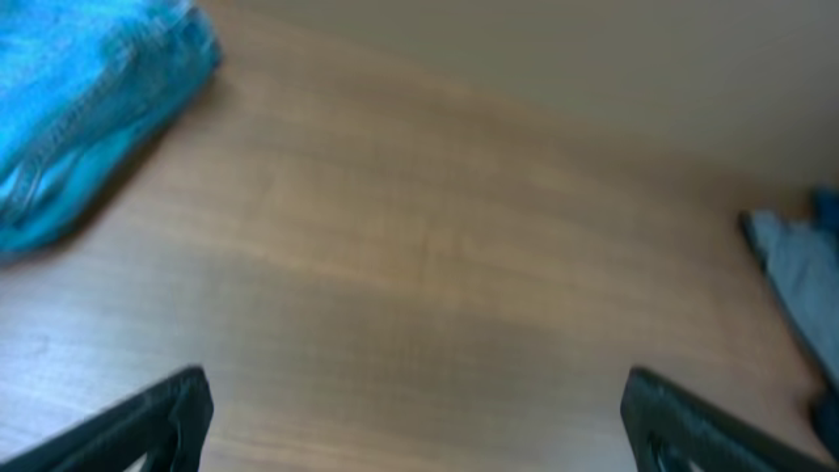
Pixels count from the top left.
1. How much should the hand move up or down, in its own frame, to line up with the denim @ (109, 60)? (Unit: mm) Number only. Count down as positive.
-50
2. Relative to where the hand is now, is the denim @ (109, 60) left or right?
left
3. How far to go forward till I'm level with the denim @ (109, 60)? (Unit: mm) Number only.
299
